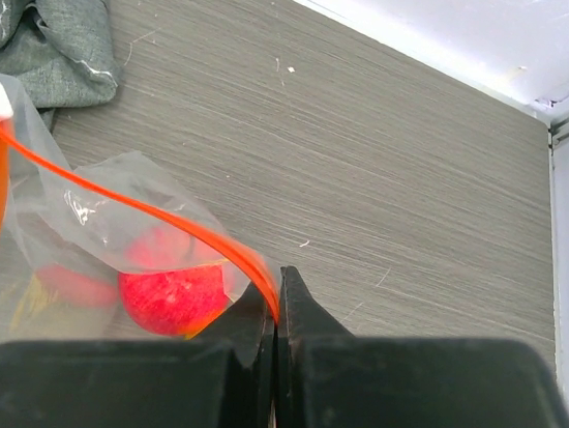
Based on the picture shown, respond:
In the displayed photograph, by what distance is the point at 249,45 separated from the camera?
0.47 metres

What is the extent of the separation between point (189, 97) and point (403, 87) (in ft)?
0.91

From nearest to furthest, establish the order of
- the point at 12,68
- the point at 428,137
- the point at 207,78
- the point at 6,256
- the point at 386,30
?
1. the point at 6,256
2. the point at 12,68
3. the point at 207,78
4. the point at 428,137
5. the point at 386,30

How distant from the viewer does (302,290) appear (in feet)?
0.38

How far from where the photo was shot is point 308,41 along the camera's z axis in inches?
19.69

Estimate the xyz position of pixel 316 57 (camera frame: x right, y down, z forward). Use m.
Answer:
(0.038, -0.189, 0.495)

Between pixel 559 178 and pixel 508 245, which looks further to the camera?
pixel 559 178

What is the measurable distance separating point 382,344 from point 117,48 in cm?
45.4

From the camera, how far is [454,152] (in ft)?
1.70

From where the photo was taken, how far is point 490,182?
523mm

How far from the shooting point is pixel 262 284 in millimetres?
115

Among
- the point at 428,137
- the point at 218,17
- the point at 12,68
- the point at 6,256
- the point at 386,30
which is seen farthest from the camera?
the point at 386,30

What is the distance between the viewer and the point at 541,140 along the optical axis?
587mm

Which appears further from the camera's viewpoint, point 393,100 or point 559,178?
point 559,178

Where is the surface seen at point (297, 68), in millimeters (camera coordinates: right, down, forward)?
(15, -170, 480)

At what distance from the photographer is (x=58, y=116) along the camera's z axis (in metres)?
0.37

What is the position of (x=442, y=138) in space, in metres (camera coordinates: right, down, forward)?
(0.202, -0.096, 0.520)

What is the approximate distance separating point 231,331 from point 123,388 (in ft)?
0.18

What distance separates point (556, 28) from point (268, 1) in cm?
36.0

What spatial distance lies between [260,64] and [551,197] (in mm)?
429

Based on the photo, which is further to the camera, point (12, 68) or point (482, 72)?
point (482, 72)

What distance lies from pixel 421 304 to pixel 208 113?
0.982 feet

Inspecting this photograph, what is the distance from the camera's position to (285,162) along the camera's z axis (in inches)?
17.00
